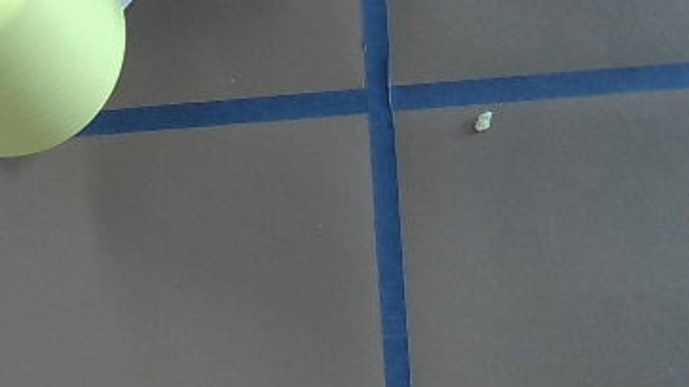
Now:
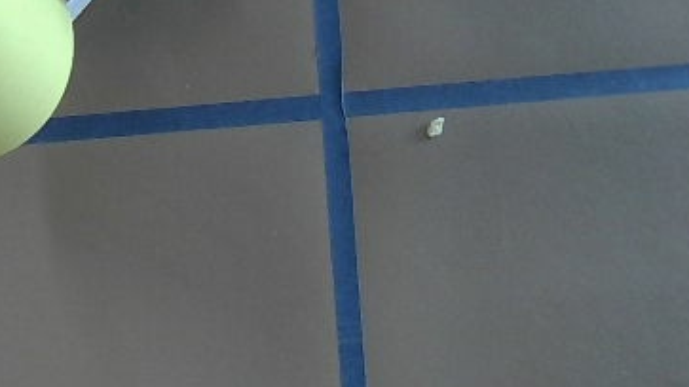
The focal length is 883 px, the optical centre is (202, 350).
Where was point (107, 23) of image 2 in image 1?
[154, 17]
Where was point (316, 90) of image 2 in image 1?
[362, 84]
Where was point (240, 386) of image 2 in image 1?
[282, 380]
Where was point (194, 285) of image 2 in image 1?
[238, 279]
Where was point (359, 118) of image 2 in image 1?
[406, 112]
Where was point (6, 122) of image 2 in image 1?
[60, 114]
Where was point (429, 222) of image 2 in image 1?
[476, 218]
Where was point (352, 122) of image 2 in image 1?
[398, 116]
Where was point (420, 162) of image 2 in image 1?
[467, 156]
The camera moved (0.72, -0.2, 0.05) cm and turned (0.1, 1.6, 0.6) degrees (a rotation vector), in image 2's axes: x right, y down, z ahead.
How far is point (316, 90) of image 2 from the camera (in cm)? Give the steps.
In image 1: (362, 84)
Lens distortion: small
Without the rotation = (362, 84) rotated by (-0.1, -1.6, -0.6) degrees = (334, 85)
Disparity in x = 334 - 316 = 18 px
Pixels from centre = 334 - 202 = 132 px
Depth = (focal length * move right - pixels from centre * move ahead) / disparity = (883 * 0.72 - 132 * 0.05) / 18 = (635.76 - 6.6) / 18 = 629.16 / 18 = 35.0 cm
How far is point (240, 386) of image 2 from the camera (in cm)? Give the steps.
In image 1: (282, 380)
Lens distortion: small
Without the rotation = (282, 380) rotated by (-0.1, -1.6, -0.6) degrees = (258, 381)
Disparity in x = 258 - 240 = 18 px
Pixels from centre = 258 - 202 = 56 px
Depth = (focal length * move right - pixels from centre * move ahead) / disparity = (883 * 0.72 - 56 * 0.05) / 18 = (635.76 - 2.8) / 18 = 632.96 / 18 = 35.2 cm
